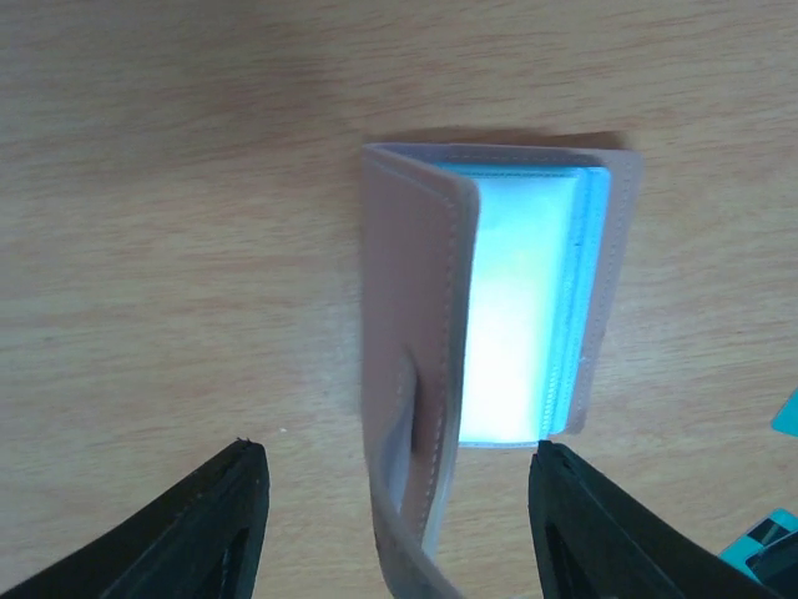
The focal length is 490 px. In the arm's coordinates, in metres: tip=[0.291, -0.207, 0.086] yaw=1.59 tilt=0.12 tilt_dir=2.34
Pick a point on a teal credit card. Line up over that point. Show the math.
Teal credit card: at (786, 423)
Going straight down, the gripper lands at: (384, 342)
Offset right in the image ≈ 0.164 m
Offset up in the image ≈ -0.052 m
Image right, in the arm's axes = (cos(yaw), sin(yaw)) = (cos(1.59), sin(1.59)) = (-0.019, 1.000)
Image up, in the arm's axes = (-sin(yaw), cos(yaw)) = (-1.000, -0.019)
Move = offset right × image right + offset up × image up = 0.164 × (-0.019, 1.000) + (-0.052) × (-1.000, -0.019) = (0.049, 0.165) m
New position = tip + move = (0.291, -0.207) + (0.049, 0.165) = (0.340, -0.042) m
Distance to move = √(0.049² + 0.165²) = 0.172 m
Lined up already (within 0.02 m)? 0.172 ≥ 0.02, so no
